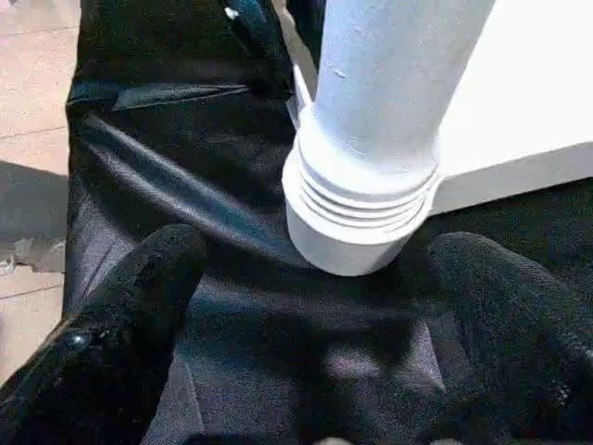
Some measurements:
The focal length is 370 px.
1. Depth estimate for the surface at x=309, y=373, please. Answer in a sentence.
The camera sees the surface at x=309, y=373 at a depth of 14.3 centimeters.
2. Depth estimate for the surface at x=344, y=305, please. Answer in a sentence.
The camera sees the surface at x=344, y=305 at a depth of 15.5 centimeters.
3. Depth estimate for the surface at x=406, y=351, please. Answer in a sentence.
The camera sees the surface at x=406, y=351 at a depth of 14.6 centimeters.
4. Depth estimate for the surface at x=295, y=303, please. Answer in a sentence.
The camera sees the surface at x=295, y=303 at a depth of 15.6 centimeters.
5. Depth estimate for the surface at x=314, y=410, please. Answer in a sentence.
The camera sees the surface at x=314, y=410 at a depth of 13.7 centimeters.
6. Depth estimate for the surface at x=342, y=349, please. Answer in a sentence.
The camera sees the surface at x=342, y=349 at a depth of 14.7 centimeters.
